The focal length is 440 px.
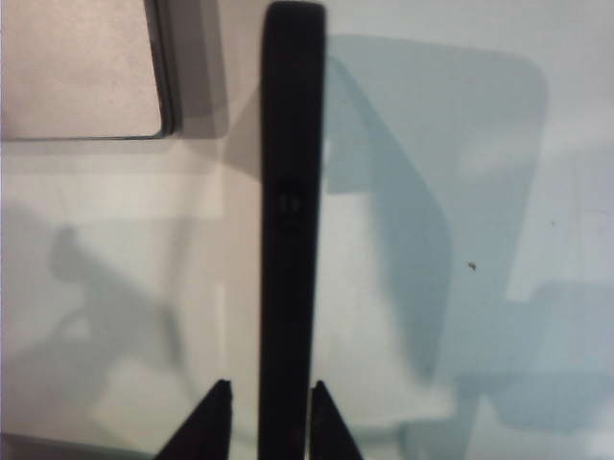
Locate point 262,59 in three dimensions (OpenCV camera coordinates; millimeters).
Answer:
(-17, -56, 145)

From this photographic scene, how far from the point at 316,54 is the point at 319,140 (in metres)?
0.027

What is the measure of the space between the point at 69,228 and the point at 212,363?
0.082 m

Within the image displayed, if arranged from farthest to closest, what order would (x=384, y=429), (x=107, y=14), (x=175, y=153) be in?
(x=384, y=429) > (x=175, y=153) > (x=107, y=14)

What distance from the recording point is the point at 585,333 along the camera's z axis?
15.6cm

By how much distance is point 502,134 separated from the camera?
0.140 metres

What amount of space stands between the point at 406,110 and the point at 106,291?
142 millimetres

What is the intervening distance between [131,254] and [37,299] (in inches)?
2.17

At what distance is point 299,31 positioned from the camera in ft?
0.456

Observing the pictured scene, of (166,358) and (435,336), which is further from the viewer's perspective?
(166,358)

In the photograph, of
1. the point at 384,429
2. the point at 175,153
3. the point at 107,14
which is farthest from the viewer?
the point at 384,429

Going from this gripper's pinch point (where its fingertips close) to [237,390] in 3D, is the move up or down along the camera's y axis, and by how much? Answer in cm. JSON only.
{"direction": "down", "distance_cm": 3.4}

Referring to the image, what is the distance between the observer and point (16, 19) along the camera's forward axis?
5.32 inches

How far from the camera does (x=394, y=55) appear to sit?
5.44 inches

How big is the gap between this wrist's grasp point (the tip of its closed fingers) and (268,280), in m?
0.069

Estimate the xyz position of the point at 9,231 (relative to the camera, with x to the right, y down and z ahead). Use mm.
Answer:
(-128, 1, 185)

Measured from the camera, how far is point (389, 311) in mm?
167

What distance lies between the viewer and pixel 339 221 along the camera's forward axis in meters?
0.159

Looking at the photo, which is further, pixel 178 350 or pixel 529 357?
pixel 178 350

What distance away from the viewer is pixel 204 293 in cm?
17.9

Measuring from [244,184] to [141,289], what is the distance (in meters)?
0.067

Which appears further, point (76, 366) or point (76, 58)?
point (76, 366)

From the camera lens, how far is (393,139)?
0.146 metres

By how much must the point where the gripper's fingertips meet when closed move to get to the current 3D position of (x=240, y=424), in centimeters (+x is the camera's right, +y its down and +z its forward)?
(-2.4, 5.2, 10.3)

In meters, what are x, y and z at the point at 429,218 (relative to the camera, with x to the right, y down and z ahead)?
(0.041, -0.003, 0.153)

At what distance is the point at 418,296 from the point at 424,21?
9.4 cm

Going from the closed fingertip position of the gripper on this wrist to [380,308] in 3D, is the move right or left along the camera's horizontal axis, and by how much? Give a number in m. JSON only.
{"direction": "right", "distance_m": 0.035}
